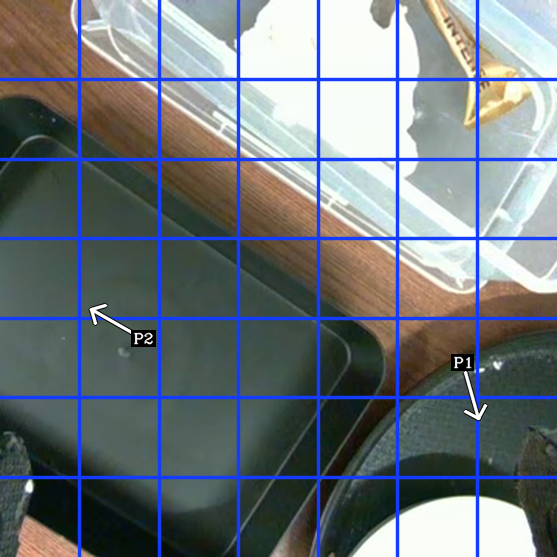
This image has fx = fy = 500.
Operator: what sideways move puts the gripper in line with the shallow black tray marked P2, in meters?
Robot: 0.115 meters left
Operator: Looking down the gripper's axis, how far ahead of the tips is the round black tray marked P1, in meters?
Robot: about 0.198 meters
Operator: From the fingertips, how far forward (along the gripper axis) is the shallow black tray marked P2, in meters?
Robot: about 0.199 meters
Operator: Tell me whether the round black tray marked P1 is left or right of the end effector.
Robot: right
